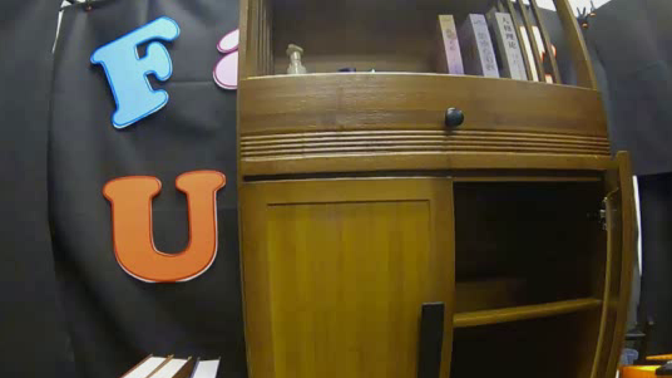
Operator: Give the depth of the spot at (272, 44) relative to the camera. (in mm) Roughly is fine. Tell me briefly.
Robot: 834 mm.
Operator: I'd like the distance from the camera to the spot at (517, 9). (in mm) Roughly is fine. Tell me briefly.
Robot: About 731 mm.
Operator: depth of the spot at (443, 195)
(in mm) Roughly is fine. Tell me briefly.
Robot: It's 491 mm away.
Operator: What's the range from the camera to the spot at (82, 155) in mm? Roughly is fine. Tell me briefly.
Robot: 836 mm, roughly.
